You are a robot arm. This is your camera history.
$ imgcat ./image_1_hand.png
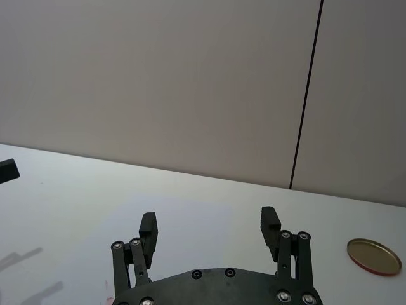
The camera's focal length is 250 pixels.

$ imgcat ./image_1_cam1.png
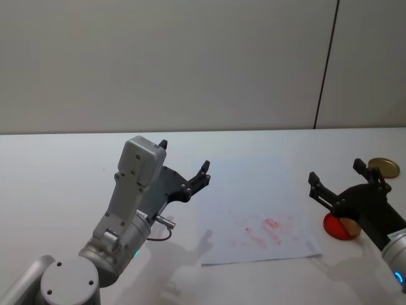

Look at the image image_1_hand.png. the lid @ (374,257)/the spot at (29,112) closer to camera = the lid @ (374,257)
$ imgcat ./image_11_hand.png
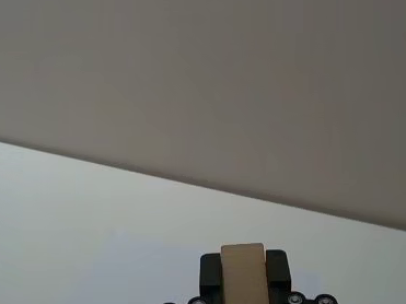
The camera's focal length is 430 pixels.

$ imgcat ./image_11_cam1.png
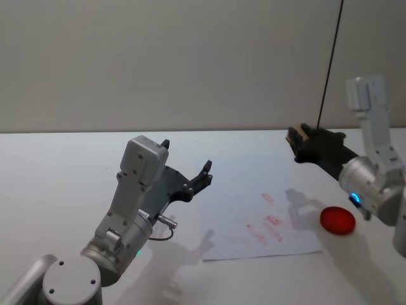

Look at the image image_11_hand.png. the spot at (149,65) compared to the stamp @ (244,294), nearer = the stamp @ (244,294)
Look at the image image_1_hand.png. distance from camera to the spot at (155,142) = 583 millimeters
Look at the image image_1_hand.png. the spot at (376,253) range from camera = 363 millimeters
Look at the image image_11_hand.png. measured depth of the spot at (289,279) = 154 millimeters
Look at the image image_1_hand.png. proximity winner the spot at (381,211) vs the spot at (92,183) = the spot at (381,211)
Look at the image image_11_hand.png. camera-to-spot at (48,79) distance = 511 millimeters
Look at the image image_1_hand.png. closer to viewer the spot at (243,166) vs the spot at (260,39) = the spot at (260,39)
